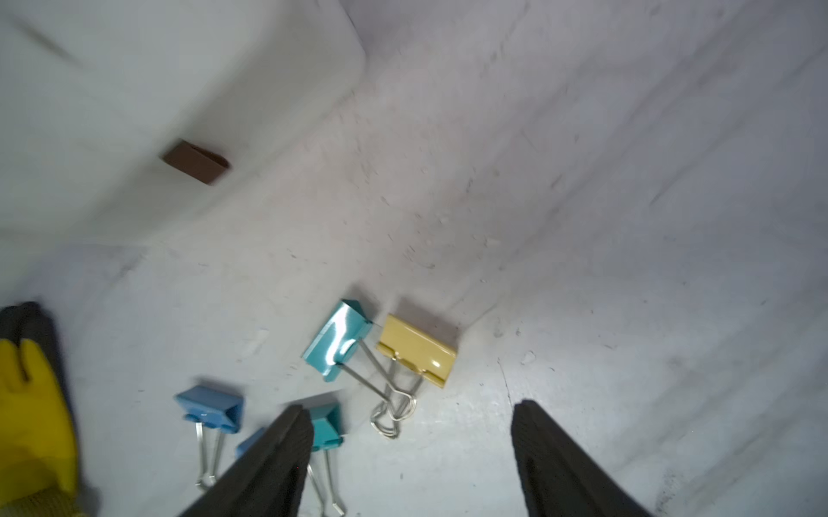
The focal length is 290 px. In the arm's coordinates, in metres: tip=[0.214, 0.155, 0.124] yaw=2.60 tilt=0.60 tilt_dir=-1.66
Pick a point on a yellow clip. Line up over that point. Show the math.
Yellow clip: at (417, 350)
Where the gripper would land: (453, 348)
Error right in the image ≈ -0.024 m
Error up in the image ≈ -0.003 m
Image right, in the arm's axes = (cos(yaw), sin(yaw)) = (cos(2.60), sin(2.60)) = (-0.857, 0.516)
Image up, in the arm's axes = (-sin(yaw), cos(yaw)) = (-0.516, -0.857)
Move = error right × image right + error up × image up = -0.024 × (-0.857, 0.516) + (-0.003) × (-0.516, -0.857) = (0.022, -0.010) m
New position = tip + move = (0.214, 0.155) + (0.022, -0.010) = (0.236, 0.145) m
Distance to move = √(0.022² + (-0.010)²) = 0.024 m
Lined up before moving (within 0.02 m)? 0.024 ≥ 0.02, so no
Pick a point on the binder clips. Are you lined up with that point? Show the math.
Binder clips: at (337, 341)
Where the gripper would land: (453, 348)
Error right in the image ≈ -0.081 m
Error up in the image ≈ -0.001 m
Image right, in the arm's axes = (cos(yaw), sin(yaw)) = (cos(2.60), sin(2.60)) = (-0.857, 0.516)
Image up, in the arm's axes = (-sin(yaw), cos(yaw)) = (-0.516, -0.857)
Move = error right × image right + error up × image up = -0.081 × (-0.857, 0.516) + (-0.001) × (-0.516, -0.857) = (0.070, -0.041) m
New position = tip + move = (0.214, 0.155) + (0.070, -0.041) = (0.284, 0.114) m
Distance to move = √(0.070² + (-0.041)²) = 0.081 m
Lined up (within 0.02 m)? 0.081 ≥ 0.02, so no
